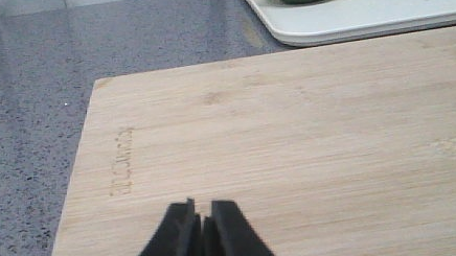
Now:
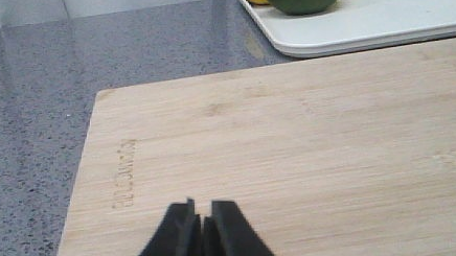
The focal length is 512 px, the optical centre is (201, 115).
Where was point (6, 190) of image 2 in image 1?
[3, 178]
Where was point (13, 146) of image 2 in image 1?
[10, 135]
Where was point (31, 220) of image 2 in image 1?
[29, 208]
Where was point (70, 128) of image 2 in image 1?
[68, 116]
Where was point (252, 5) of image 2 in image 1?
out of view
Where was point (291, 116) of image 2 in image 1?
[289, 104]
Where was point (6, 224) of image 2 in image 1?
[4, 211]
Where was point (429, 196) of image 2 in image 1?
[427, 183]
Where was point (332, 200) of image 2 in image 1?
[330, 187]
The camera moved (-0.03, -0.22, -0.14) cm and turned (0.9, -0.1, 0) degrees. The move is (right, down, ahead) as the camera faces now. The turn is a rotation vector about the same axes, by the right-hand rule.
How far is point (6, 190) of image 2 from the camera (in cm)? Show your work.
Match in image 1: (3, 178)
Lens distortion: small
Without the rotation = (3, 178) rotated by (-0.9, 0.1, 0) degrees = (4, 186)
Shift in y = 186 - 190 = -4 px, too small to triangulate
Depth: about 29.7 cm
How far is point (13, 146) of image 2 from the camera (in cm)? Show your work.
Match in image 1: (10, 135)
Lens distortion: small
Without the rotation = (10, 135) rotated by (-0.9, 0.1, 0) degrees = (11, 143)
Shift in y = 143 - 146 = -3 px, too small to triangulate
Depth: about 34.7 cm
